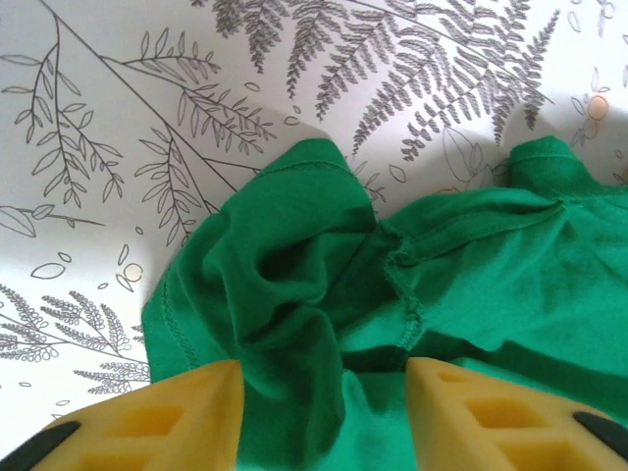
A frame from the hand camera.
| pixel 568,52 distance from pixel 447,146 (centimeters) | 7.4 |
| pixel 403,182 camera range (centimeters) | 15.1 |
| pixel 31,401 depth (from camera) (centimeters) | 12.0 |
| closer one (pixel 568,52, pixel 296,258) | pixel 296,258 |
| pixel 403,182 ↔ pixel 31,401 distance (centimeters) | 14.8 |
